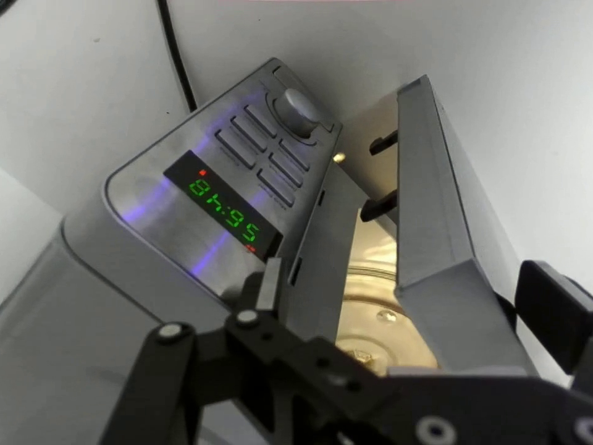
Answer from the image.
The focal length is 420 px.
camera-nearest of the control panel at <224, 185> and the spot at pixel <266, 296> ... The spot at pixel <266, 296>
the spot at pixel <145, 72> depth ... 378 millimetres
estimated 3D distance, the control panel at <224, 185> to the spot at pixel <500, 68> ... 251 millimetres
